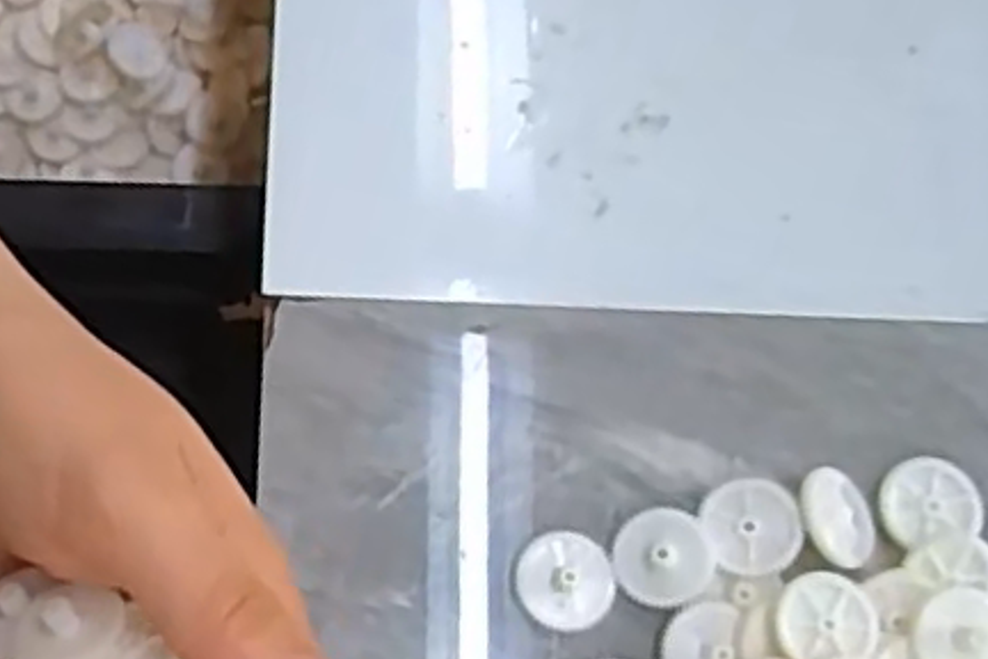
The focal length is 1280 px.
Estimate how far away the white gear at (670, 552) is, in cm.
27.6
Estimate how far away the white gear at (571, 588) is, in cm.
27.7
